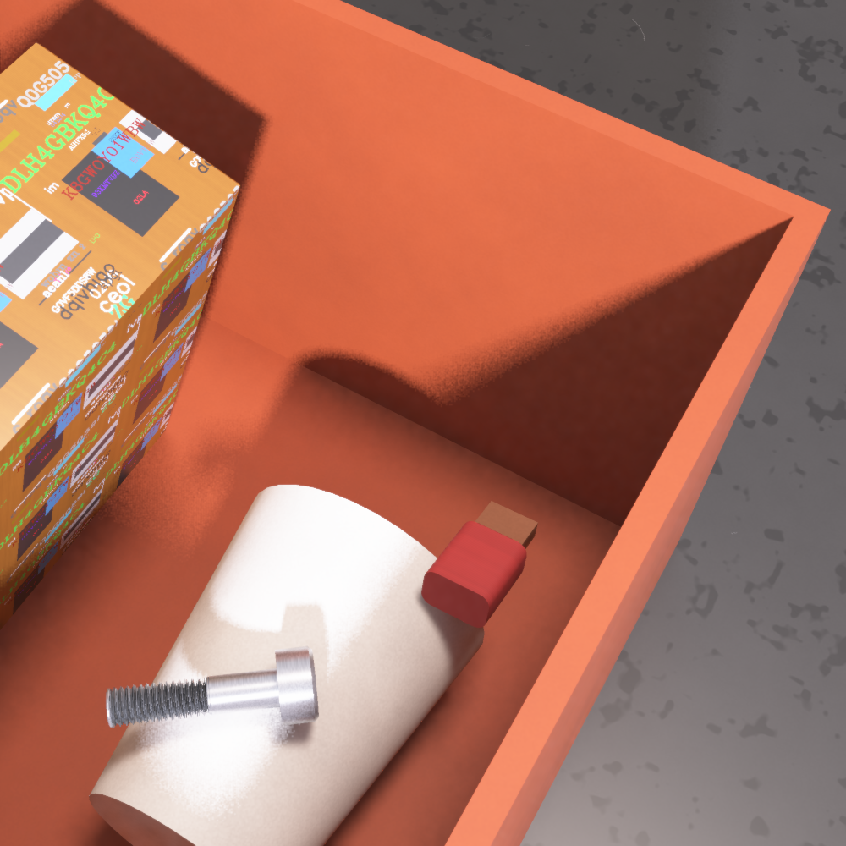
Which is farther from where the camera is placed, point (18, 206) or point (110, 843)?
point (110, 843)

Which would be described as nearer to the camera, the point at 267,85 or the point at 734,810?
the point at 267,85

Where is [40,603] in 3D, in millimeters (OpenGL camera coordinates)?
(-125, -59, -430)

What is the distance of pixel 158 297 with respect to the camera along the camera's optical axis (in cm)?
33.1

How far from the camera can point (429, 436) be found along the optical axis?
0.474 meters

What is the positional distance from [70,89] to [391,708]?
18.2 centimetres

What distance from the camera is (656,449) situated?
414 mm

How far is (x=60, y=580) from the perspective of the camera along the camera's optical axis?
1.428 ft

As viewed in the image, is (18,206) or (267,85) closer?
(18,206)

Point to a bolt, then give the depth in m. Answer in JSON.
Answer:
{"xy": [226, 694], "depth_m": 0.325}

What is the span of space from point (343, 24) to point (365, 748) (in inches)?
7.56

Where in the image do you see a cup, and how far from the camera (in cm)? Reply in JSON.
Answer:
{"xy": [364, 671], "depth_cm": 34.9}

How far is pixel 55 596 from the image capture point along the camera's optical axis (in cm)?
43.2

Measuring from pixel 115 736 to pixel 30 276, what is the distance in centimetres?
16.5

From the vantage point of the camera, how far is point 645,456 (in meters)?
0.420

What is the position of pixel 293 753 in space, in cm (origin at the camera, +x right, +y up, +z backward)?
(-3.3, -8.5, -33.8)

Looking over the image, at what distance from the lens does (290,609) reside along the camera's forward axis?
1.149 feet

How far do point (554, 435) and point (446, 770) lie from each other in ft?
0.374

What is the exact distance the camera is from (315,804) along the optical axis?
1.121 ft
